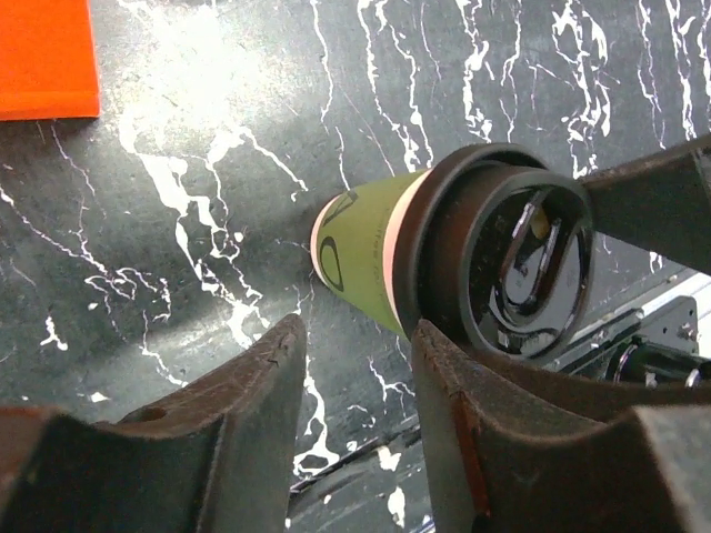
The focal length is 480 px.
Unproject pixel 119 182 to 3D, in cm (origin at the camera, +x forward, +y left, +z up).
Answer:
(21.4, 10.5, 3.7)

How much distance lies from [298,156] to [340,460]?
178mm

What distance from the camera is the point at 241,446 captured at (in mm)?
75

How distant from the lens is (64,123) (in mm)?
202

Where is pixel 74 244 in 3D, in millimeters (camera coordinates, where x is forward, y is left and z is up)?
(209, 122, 9)

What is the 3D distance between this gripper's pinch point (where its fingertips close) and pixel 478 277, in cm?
4.2

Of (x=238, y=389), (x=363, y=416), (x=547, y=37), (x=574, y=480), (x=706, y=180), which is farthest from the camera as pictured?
(x=547, y=37)

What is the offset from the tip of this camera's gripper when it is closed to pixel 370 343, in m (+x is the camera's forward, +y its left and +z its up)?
(0.135, -0.009, -0.027)

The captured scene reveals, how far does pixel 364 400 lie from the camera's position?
288 millimetres

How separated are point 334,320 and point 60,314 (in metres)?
0.133

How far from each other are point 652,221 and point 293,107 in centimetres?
17.1

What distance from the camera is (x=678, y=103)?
390mm

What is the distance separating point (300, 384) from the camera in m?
0.147

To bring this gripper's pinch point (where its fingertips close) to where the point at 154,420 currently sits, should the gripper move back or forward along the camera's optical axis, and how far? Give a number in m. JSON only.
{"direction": "back", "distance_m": 0.077}

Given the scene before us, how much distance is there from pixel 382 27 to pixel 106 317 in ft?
0.671

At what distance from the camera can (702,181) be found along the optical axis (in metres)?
0.139

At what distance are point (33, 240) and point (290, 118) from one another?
128mm

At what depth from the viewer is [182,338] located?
235 millimetres

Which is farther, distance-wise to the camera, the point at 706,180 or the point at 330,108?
the point at 330,108

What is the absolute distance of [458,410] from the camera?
0.264ft

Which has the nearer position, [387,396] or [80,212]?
[80,212]

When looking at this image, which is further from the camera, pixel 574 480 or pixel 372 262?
pixel 372 262

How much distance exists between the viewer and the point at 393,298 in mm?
162

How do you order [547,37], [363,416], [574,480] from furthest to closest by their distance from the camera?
[547,37] > [363,416] > [574,480]

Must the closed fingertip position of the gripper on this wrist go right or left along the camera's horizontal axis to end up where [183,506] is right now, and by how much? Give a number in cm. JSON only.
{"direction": "left", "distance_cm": 2.1}

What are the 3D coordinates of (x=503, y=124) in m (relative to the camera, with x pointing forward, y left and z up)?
(0.309, -0.096, 0.091)

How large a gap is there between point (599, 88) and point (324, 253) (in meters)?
0.255
